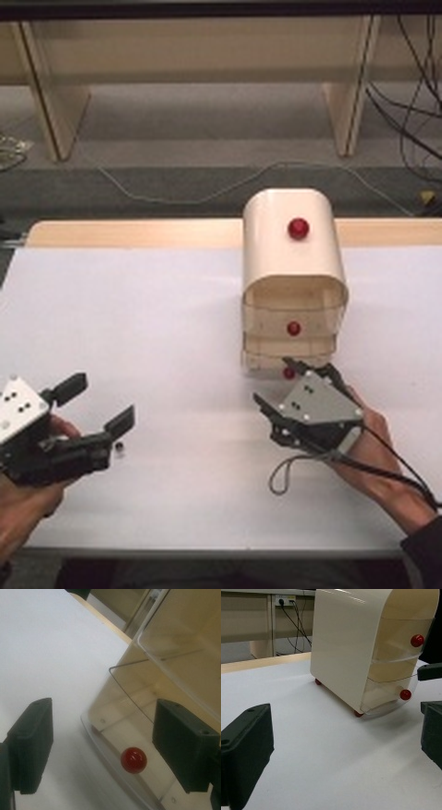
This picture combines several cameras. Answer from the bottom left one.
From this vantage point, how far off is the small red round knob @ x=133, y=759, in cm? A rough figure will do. 13
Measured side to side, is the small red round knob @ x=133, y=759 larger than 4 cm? No.
